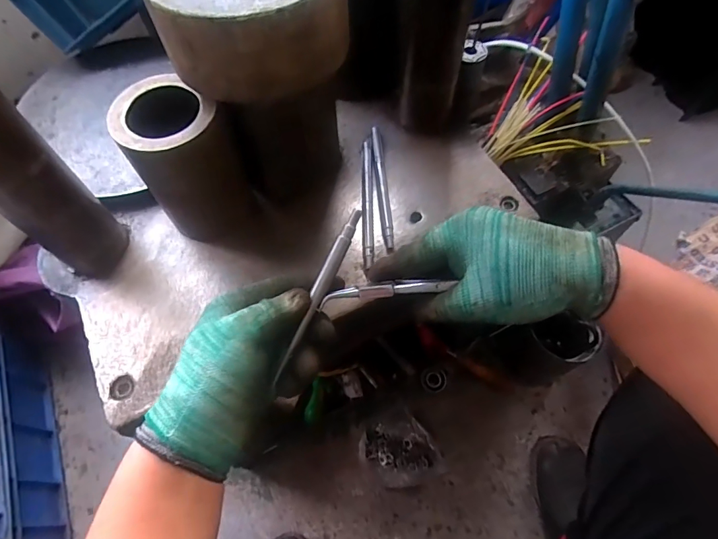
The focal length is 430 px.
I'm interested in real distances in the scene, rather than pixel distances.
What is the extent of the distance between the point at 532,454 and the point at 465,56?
25.83 inches

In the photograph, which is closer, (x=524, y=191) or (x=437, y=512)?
(x=524, y=191)

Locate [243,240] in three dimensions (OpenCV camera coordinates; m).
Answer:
(-0.120, -0.031, 0.449)

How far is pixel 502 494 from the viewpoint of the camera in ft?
2.402

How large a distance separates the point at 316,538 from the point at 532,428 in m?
0.420

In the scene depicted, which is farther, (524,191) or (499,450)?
(499,450)

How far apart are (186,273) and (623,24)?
0.507 m

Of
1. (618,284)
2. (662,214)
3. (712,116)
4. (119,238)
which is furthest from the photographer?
(712,116)

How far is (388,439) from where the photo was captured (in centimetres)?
74.8

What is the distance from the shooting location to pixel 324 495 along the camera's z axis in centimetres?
72.9

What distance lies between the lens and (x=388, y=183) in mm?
484

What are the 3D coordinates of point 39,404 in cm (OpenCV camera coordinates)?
(-57.9, 24.4, 78.1)

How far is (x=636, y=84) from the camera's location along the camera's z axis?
1.225m

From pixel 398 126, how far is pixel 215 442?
1.326 feet

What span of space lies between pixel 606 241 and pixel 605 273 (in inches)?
1.08

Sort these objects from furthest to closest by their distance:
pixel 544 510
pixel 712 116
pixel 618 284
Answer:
1. pixel 712 116
2. pixel 544 510
3. pixel 618 284

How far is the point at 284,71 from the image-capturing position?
1.031 feet

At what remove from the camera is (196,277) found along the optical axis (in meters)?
0.433

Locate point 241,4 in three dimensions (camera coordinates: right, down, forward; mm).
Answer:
(-76, -171, 279)

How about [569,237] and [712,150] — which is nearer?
[569,237]

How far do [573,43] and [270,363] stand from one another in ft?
1.639

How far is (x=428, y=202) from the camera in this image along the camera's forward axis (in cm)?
47.2

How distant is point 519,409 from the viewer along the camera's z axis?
0.798m
